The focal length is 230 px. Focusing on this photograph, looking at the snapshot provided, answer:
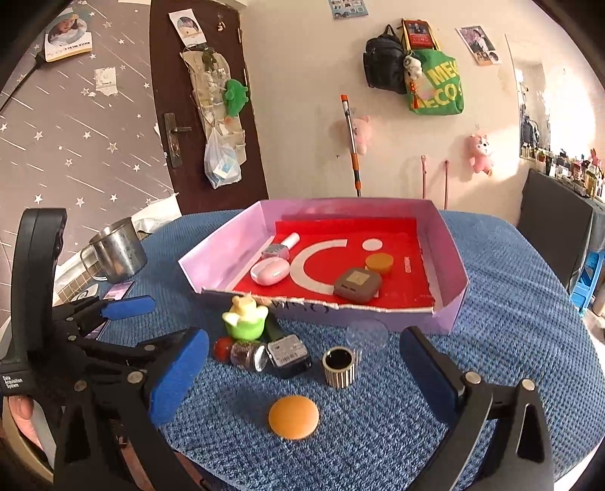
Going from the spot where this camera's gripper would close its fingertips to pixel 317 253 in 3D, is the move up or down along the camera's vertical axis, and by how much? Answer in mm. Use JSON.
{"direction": "up", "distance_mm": 49}

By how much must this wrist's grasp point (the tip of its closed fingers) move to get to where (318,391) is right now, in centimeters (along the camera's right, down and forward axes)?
(1.2, 7.5, 4.8)

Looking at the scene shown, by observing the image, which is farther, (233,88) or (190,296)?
(233,88)

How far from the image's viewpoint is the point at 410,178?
1.230m

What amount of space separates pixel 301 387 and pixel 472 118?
152.4cm

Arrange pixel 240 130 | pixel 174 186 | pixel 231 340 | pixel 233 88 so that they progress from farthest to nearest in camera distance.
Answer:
pixel 240 130 > pixel 233 88 > pixel 174 186 > pixel 231 340

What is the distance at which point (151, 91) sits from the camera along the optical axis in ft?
1.850

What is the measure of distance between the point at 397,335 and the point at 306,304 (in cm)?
9.7

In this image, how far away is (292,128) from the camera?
51.60 inches

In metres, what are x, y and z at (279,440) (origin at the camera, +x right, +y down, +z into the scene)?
(-0.018, 0.139, 0.141)

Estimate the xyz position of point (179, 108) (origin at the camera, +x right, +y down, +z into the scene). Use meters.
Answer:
(-0.566, -0.700, 0.773)

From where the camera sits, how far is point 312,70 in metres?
1.047

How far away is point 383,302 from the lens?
254 millimetres

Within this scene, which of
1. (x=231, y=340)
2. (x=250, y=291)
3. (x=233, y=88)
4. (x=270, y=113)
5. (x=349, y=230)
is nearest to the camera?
(x=231, y=340)

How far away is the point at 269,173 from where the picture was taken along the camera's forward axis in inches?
61.24

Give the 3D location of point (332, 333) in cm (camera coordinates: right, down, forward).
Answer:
(3.0, 7.3, 22.8)

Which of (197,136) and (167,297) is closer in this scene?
(167,297)

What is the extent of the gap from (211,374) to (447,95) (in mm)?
1392

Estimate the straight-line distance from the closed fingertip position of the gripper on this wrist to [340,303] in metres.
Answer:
0.142

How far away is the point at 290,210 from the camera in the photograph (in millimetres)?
425

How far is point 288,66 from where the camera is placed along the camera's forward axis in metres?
1.067

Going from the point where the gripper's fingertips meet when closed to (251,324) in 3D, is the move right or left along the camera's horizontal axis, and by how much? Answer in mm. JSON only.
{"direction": "left", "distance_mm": 51}

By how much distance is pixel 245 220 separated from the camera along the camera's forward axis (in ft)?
1.312

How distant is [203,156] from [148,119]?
0.401m

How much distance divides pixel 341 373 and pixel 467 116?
148.6 cm

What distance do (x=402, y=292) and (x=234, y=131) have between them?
1266mm

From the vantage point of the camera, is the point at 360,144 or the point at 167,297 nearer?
the point at 167,297
